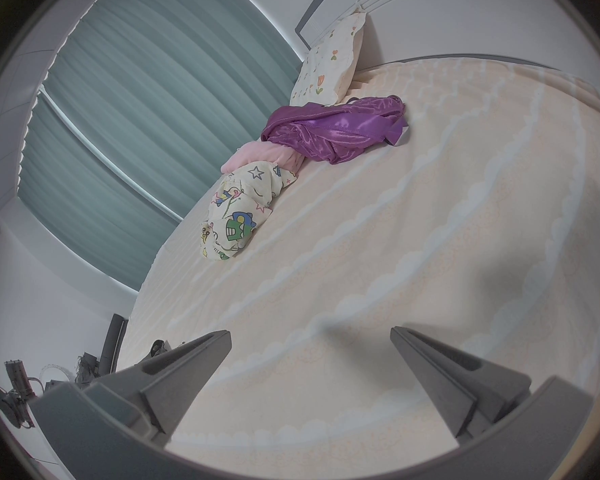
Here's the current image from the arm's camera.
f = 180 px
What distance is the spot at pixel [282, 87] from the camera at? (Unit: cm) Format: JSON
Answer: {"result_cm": 118.8}
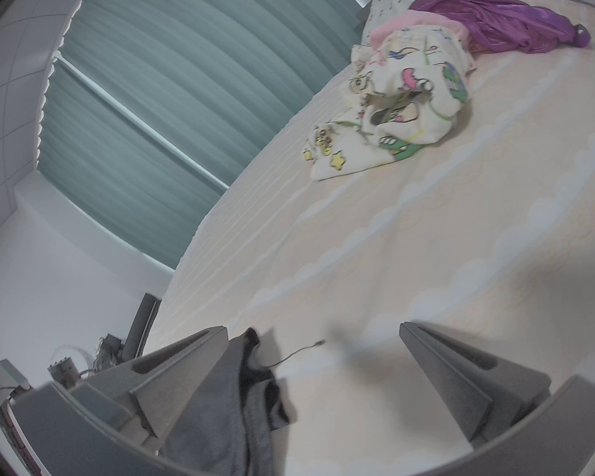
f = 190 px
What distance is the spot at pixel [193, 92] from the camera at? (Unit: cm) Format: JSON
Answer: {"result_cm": 107.6}
